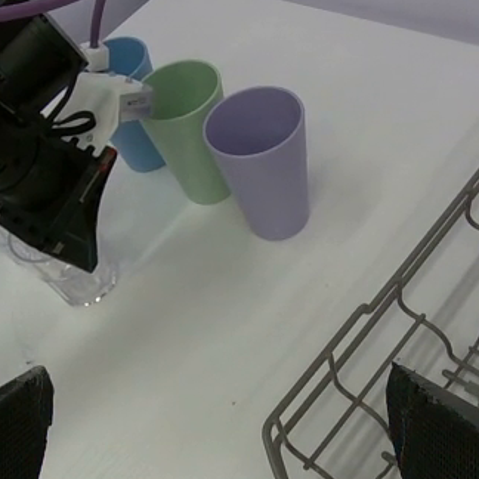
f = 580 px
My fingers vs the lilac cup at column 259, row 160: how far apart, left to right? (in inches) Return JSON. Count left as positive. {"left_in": -1.3}
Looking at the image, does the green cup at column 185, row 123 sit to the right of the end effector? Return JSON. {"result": false}
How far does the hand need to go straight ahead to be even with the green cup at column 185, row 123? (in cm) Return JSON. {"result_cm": 37.3}
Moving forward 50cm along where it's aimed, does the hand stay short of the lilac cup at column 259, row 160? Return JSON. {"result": false}
